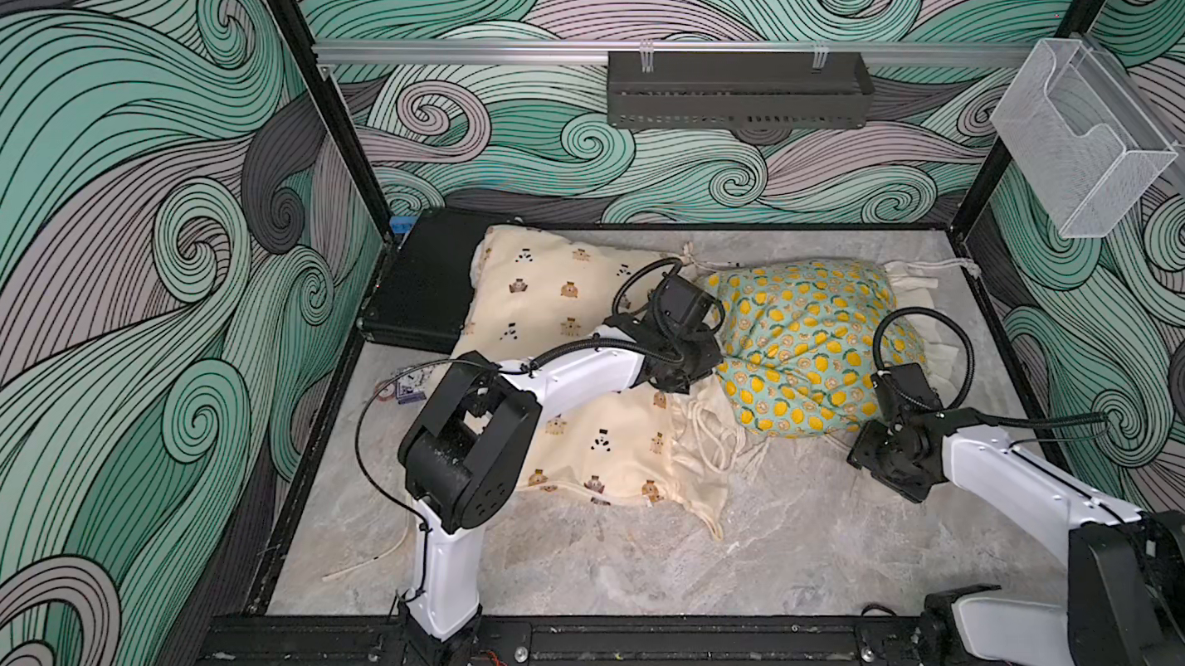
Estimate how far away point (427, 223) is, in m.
1.17
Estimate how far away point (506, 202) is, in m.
1.25
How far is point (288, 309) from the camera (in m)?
0.95
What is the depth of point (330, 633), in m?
0.78
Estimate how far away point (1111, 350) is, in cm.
88.8
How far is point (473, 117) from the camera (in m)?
1.10
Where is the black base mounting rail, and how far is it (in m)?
(573, 653), 0.762 m
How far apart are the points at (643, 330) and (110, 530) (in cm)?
60.1
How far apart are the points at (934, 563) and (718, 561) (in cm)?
29.6
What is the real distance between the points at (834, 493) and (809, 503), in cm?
4.3
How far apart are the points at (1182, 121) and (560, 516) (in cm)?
97.4
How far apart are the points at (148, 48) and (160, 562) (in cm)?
59.1
